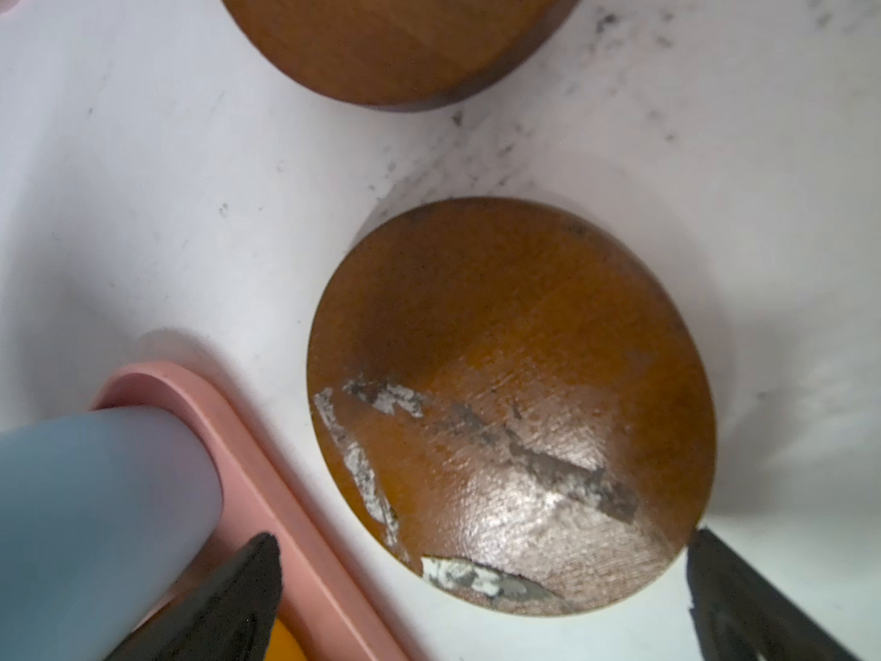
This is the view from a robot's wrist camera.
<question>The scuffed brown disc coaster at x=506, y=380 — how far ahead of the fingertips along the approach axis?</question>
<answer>0.017 meters</answer>
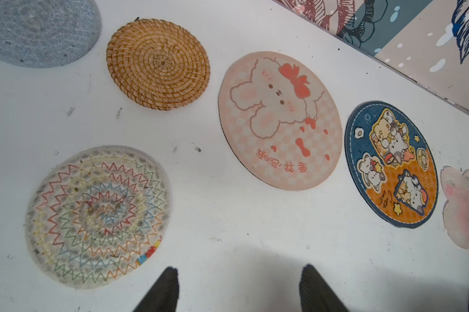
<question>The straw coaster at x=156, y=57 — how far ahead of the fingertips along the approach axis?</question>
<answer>0.201 meters</answer>
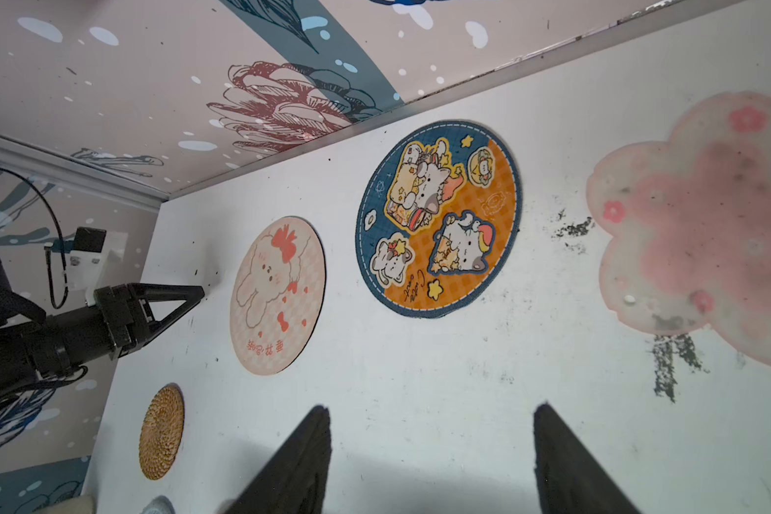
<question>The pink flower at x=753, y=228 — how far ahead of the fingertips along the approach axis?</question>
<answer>0.114 meters</answer>
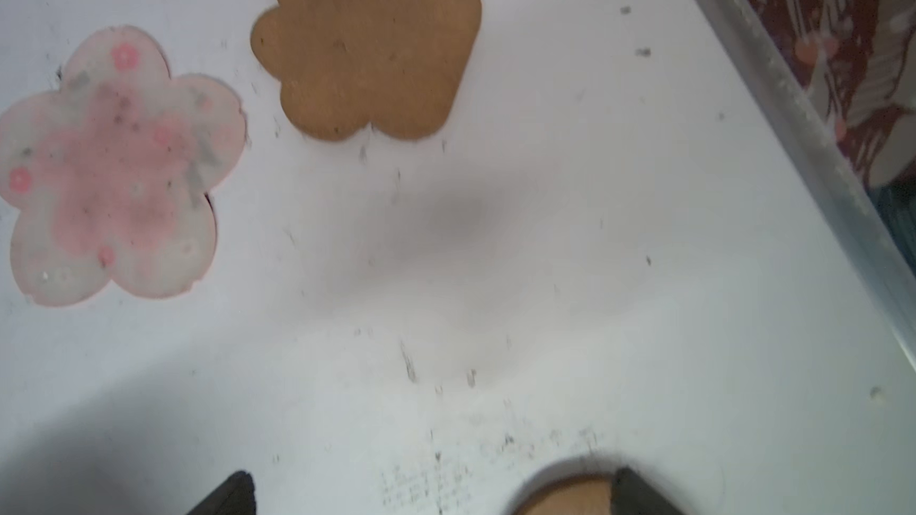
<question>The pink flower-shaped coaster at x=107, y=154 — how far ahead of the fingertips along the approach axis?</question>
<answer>0.151 meters</answer>
